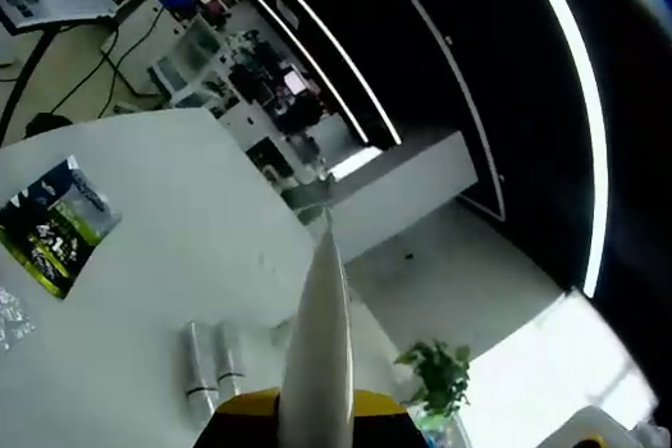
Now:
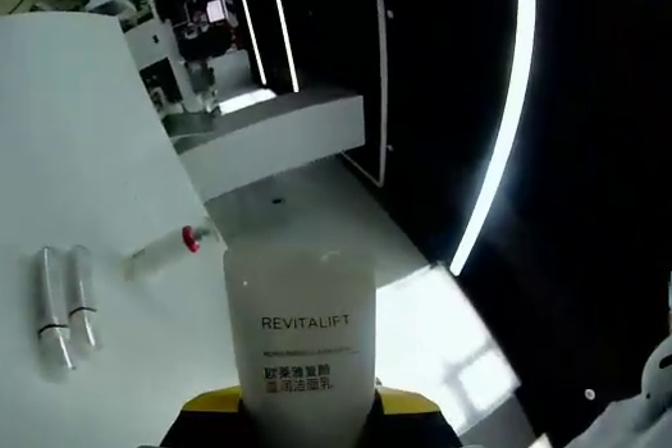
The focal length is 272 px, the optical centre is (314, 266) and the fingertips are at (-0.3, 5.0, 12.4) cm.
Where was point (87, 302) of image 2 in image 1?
[236, 369]
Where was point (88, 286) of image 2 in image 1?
[237, 354]
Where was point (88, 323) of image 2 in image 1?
[237, 386]
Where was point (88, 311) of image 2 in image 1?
[237, 376]
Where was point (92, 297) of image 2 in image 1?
[241, 364]
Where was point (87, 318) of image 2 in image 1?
[236, 382]
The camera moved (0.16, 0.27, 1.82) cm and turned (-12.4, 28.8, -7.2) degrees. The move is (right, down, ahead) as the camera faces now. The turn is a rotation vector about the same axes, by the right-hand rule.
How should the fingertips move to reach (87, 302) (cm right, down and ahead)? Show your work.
Match in image 1: (236, 369)
Lens distortion: too large to triangulate
Estimated depth ~ 21.2 cm
Right of the camera ~ -24.1 cm
Down from the camera ~ 3.9 cm
Offset = (right, down, depth) - fingertips = (-24.1, 3.9, 21.2) - (-0.3, 5.0, 12.4) = (-23.8, -1.1, 8.8) cm
Between the fingers? no
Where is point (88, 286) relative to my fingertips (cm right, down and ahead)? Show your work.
Match in image 1: (237, 354)
Lens distortion: too large to triangulate
Estimated depth ~ 22.3 cm
Right of the camera ~ -24.9 cm
Down from the camera ~ 2.2 cm
Offset = (right, down, depth) - fingertips = (-24.9, 2.2, 22.3) - (-0.3, 5.0, 12.4) = (-24.6, -2.8, 9.9) cm
Between the fingers? no
